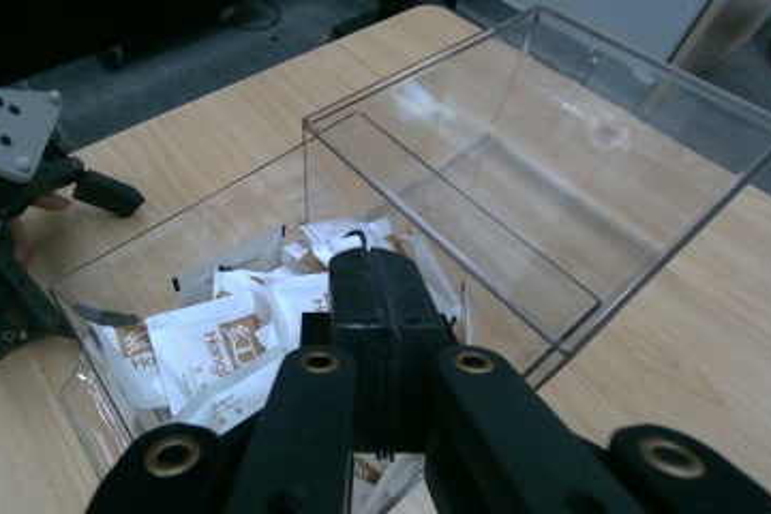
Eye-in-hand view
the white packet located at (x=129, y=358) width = 2.0 cm
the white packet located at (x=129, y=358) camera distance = 20.9 cm
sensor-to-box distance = 35.7 cm
